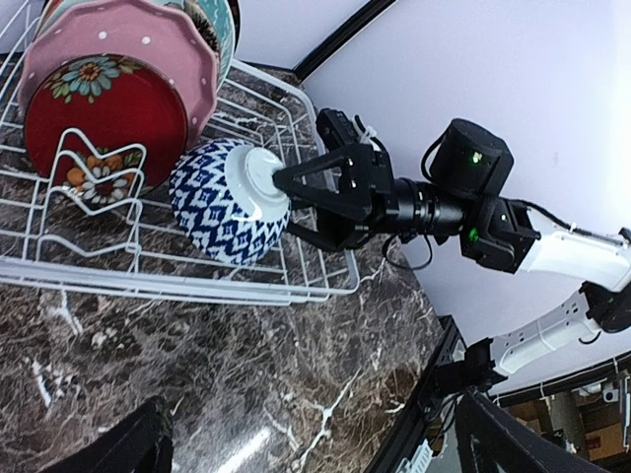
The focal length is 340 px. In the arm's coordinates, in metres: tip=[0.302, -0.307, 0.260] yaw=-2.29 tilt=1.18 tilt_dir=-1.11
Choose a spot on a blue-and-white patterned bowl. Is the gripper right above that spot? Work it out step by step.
Blue-and-white patterned bowl: at (231, 209)
Spot straight below the gripper: (127, 418)
Gap right in the picture: about 0.013 m
Gap up in the picture: about 0.154 m
Picture right, in the arm's axes = (cos(yaw), sin(yaw)) = (cos(-2.29), sin(-2.29)) = (-0.659, -0.752)
Picture up, in the arm's axes = (-sin(yaw), cos(yaw)) = (0.752, -0.659)
Move = gap right * picture right + gap up * picture up = 0.013 * (-0.659, -0.752) + 0.154 * (0.752, -0.659) = (0.107, -0.111) m
New position = tip + move = (0.302, -0.307) + (0.107, -0.111) = (0.409, -0.418) m
Length of the move = sqrt(0.107^2 + (-0.111)^2) = 0.154 m
Lined up (within 0.02 m)? 0.154 >= 0.02, so no
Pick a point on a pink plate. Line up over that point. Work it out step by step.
Pink plate: at (152, 33)
Spot straight below the gripper: (127, 418)
Gap right in the picture: about -0.112 m, ignoring height (the point only appears right of the landing spot because of the viewpoint)
Gap up in the picture: about 0.275 m
Picture right, in the arm's axes = (cos(yaw), sin(yaw)) = (cos(-2.29), sin(-2.29)) = (-0.659, -0.752)
Picture up, in the arm's axes = (-sin(yaw), cos(yaw)) = (0.752, -0.659)
Move = gap right * picture right + gap up * picture up = -0.112 * (-0.659, -0.752) + 0.275 * (0.752, -0.659) = (0.281, -0.097) m
New position = tip + move = (0.302, -0.307) + (0.281, -0.097) = (0.583, -0.404) m
Length of the move = sqrt(0.281^2 + (-0.097)^2) = 0.297 m
Lined up already (within 0.02 m)? 0.297 >= 0.02, so no
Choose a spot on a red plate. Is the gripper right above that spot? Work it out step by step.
Red plate: at (108, 96)
Spot straight below the gripper: (127, 418)
Gap right in the picture: about -0.117 m
Gap up in the picture: about 0.230 m
Picture right, in the arm's axes = (cos(yaw), sin(yaw)) = (cos(-2.29), sin(-2.29)) = (-0.659, -0.752)
Picture up, in the arm's axes = (-sin(yaw), cos(yaw)) = (0.752, -0.659)
Move = gap right * picture right + gap up * picture up = -0.117 * (-0.659, -0.752) + 0.230 * (0.752, -0.659) = (0.250, -0.064) m
New position = tip + move = (0.302, -0.307) + (0.250, -0.064) = (0.552, -0.371) m
Length of the move = sqrt(0.250^2 + (-0.064)^2) = 0.258 m
Lined up (within 0.02 m)? 0.258 >= 0.02, so no
